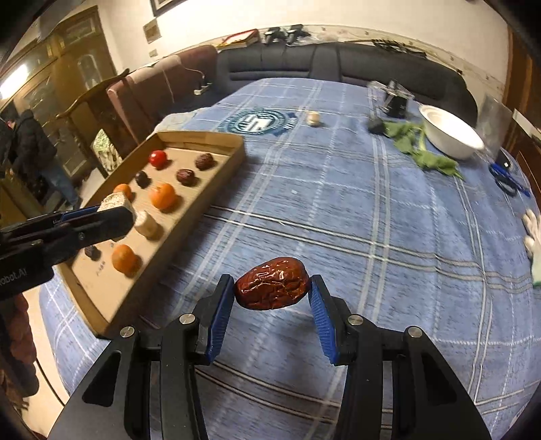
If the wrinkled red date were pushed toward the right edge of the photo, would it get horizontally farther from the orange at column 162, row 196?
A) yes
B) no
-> A
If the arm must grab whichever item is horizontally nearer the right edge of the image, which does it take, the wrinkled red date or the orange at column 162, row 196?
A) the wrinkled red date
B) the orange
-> A
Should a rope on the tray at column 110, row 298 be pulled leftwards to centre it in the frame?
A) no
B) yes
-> A
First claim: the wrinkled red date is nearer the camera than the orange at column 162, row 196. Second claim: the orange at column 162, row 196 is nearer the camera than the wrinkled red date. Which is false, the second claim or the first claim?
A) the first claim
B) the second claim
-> B
